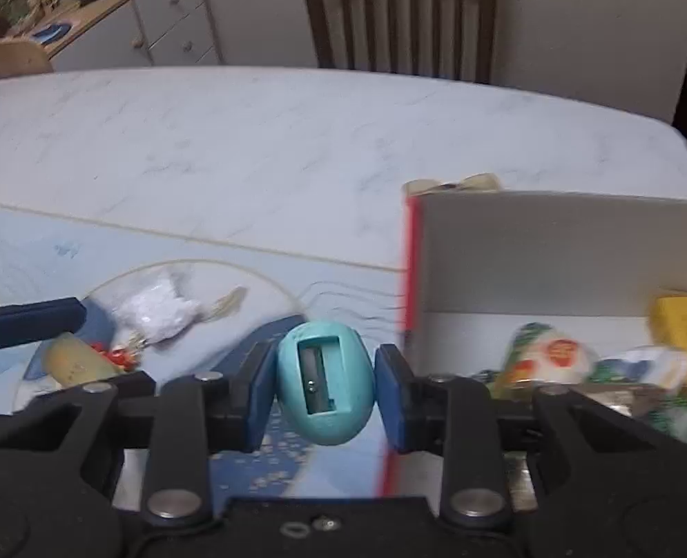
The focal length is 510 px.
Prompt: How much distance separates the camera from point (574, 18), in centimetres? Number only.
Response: 103.4

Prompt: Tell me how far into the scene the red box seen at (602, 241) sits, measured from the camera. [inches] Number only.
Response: 11.5

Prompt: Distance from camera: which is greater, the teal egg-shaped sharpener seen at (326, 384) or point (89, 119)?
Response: point (89, 119)

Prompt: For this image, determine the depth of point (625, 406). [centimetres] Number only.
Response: 21.0

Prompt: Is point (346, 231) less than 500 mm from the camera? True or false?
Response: true

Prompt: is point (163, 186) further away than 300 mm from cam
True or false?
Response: true

